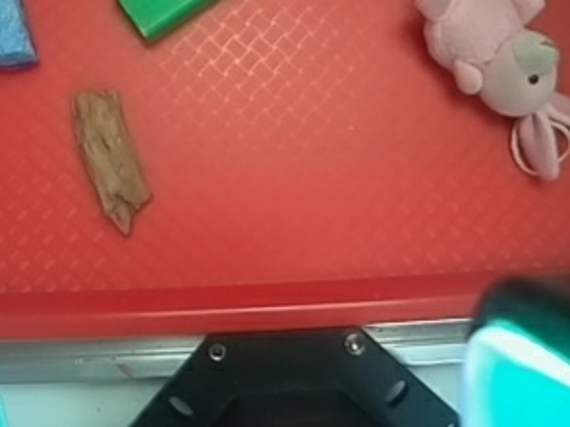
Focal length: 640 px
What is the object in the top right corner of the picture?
It is a pink stuffed toy bunny.
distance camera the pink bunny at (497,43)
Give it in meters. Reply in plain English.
I'd estimate 0.282 m.
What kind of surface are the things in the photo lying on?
They are lying on a red surface with a textured crisscross pattern.
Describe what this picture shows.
A pink plush bunny, a rough brown piece that looks like wood, and parts of a green object and a blue object lie on a red textured surface, with dark gripper parts along the bottom edge.
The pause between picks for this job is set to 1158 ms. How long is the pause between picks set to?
The pause between picks is set to 1158 ms.
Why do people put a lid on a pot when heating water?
A lid keeps heat in, so the water boils sooner.
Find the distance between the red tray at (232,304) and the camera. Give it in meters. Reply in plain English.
Estimated at 0.287 m.
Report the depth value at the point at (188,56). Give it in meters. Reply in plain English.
The depth is 0.297 m.
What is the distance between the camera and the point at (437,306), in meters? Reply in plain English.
Roughly 0.294 m.
